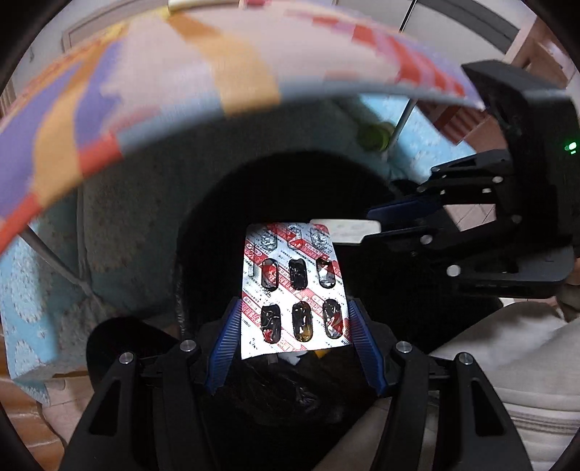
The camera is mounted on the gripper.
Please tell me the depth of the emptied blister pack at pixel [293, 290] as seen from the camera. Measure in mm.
122 millimeters
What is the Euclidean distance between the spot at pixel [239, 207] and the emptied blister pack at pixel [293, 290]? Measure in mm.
103 millimeters
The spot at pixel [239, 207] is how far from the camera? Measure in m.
0.191 meters
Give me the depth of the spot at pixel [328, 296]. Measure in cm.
12.1 centimeters
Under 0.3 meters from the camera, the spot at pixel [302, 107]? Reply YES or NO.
NO
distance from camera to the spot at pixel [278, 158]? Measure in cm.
17.5 centimeters
